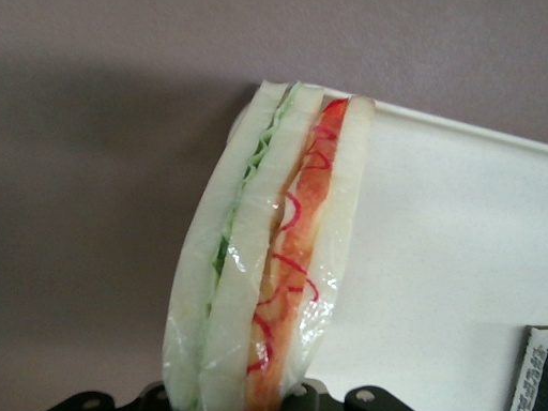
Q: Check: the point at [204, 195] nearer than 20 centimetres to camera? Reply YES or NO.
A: YES
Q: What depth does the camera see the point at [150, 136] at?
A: Around 20.2 centimetres.
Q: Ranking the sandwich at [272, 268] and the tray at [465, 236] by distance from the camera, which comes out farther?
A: The tray lies farther out.
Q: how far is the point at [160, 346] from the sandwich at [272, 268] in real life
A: Somewhere around 14.8 centimetres.
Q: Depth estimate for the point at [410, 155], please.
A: 20.2 centimetres, roughly.
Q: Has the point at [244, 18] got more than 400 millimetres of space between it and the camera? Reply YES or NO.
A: NO
